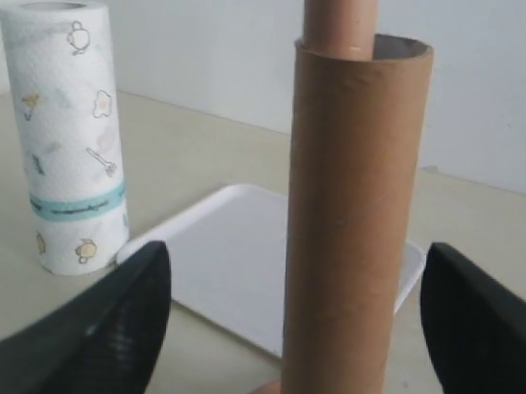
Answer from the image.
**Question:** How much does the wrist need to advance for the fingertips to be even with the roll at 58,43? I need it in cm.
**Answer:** about 27.9 centimeters

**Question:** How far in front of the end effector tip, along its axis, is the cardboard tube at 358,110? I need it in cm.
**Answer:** about 4.9 centimeters

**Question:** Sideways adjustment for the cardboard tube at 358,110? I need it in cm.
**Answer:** right by 1.9 centimeters

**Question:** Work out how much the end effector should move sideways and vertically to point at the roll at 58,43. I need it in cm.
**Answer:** left by 18.8 centimeters; up by 1.9 centimeters

